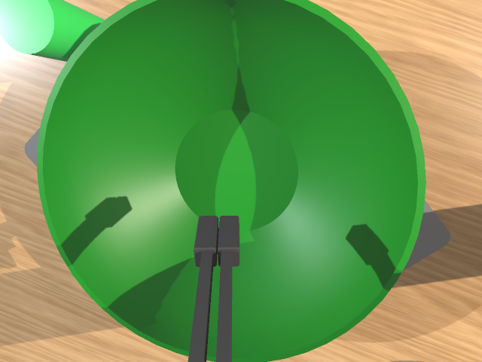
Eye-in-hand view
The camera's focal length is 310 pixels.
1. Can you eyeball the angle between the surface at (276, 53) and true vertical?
40°.
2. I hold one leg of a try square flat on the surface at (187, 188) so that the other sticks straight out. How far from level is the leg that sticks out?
90°.
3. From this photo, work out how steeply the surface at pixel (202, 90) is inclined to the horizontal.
41°.
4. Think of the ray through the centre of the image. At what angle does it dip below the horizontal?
74°.
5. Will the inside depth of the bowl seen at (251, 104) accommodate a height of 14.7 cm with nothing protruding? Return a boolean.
False
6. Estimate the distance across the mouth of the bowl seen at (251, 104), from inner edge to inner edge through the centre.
22.5 cm.
